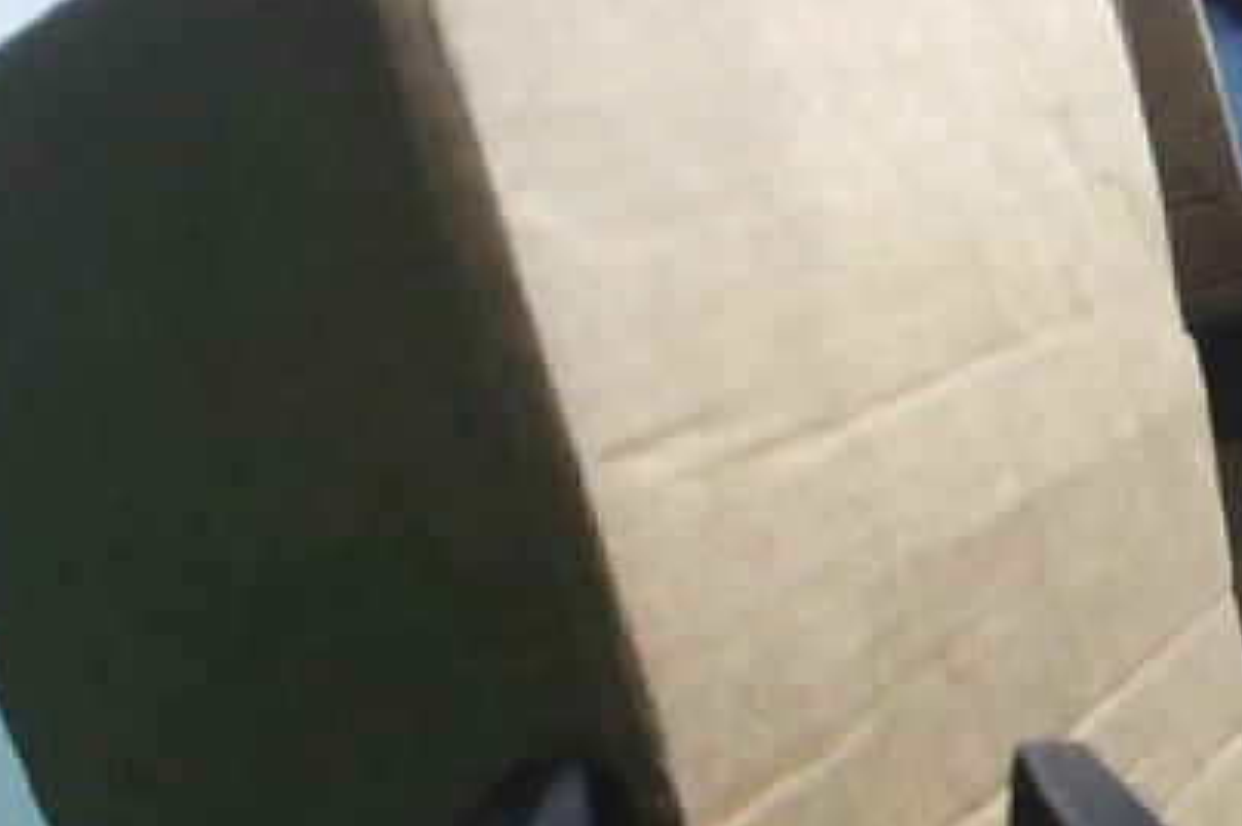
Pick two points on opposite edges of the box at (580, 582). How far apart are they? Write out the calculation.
True size: about 15.9 cm
Edge pixels: (11, 728), (1206, 422)
Size in pixels = sqrt((1206 - 11)^2 + (728 - 422)^2) = 1234 px
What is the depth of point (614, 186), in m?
0.120
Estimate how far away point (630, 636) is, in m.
0.115
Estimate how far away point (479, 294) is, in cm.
11.0
